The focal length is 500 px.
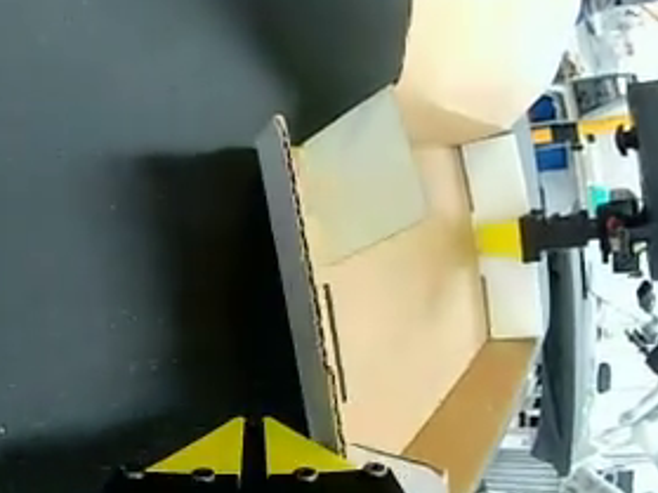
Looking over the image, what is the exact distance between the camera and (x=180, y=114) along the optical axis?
0.119 m

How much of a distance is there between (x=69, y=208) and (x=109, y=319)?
0.082ft

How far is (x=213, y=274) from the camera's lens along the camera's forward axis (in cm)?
12.4

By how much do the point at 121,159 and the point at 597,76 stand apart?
4.595 meters

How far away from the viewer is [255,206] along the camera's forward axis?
140 mm

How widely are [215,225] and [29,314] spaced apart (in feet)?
0.183

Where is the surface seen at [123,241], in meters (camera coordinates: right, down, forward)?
(-0.044, -0.001, 0.102)

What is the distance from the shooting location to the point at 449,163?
0.292 meters

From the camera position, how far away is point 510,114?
28.1 cm

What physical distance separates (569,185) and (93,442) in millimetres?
4651

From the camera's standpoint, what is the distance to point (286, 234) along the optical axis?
0.116m

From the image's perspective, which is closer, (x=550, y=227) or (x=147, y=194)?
(x=147, y=194)

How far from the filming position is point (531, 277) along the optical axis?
1.024 ft

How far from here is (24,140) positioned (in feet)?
0.270

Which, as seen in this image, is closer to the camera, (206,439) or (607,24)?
(206,439)

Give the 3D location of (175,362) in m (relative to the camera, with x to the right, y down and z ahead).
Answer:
(-0.035, 0.027, 0.110)

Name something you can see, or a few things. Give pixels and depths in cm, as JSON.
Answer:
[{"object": "box", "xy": [406, 310], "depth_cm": 21.9}]
